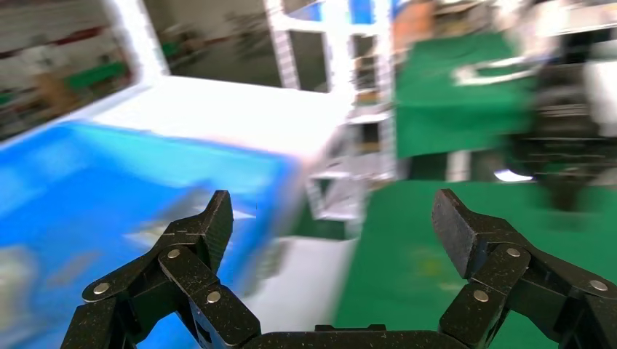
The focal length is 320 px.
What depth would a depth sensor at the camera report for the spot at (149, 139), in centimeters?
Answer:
40.3
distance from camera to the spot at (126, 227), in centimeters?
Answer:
35.9
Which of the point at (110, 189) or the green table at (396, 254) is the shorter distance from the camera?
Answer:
point at (110, 189)
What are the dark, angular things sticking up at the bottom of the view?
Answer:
They are the two fingers of my gripper.
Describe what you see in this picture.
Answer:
My open black gripper is in front of a blurry indoor room with a bright blue, white-edged surface on the left, green-covered tables on the right, and a white frame standing between them.
